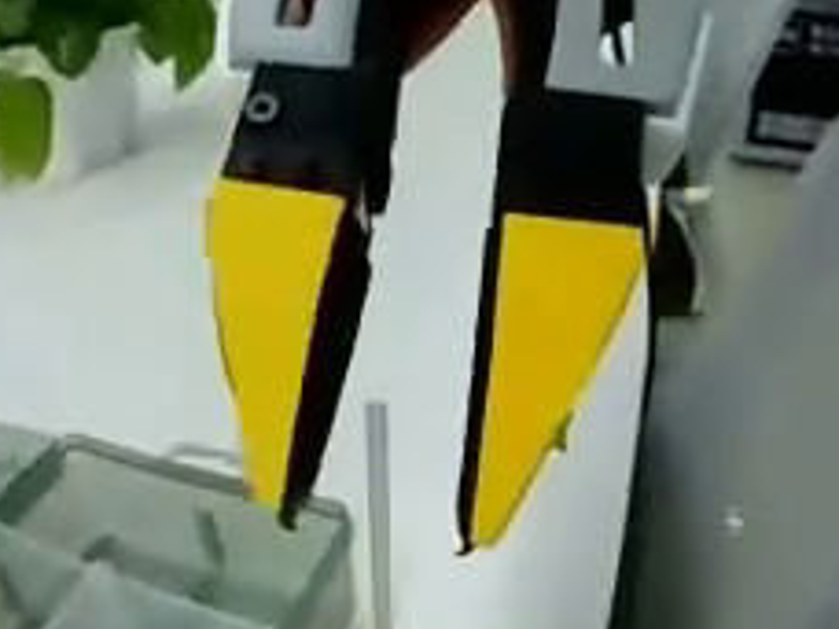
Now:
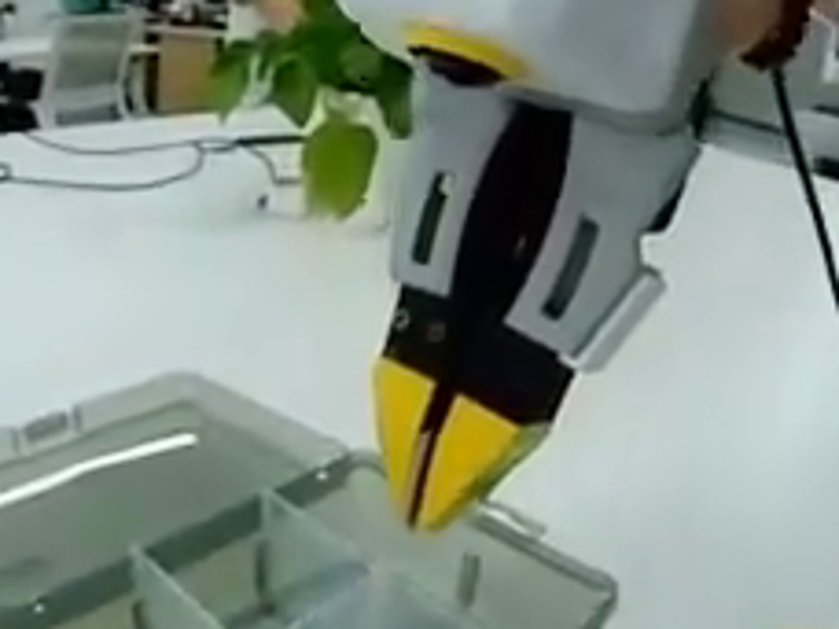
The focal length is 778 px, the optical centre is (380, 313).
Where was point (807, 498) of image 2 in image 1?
hidden
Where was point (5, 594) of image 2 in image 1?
out of view
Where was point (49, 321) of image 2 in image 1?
out of view
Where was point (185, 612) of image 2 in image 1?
out of view
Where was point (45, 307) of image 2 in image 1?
out of view
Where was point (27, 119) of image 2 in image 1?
out of view
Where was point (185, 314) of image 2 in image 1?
out of view
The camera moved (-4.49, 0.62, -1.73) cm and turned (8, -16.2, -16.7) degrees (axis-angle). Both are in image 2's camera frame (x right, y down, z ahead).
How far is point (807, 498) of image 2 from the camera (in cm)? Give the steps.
Match in image 1: hidden, so can't triangulate
Depth ~ 36.6 cm
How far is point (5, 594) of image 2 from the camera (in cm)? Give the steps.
Match in image 1: out of view, so can't triangulate
Depth ~ 21.9 cm
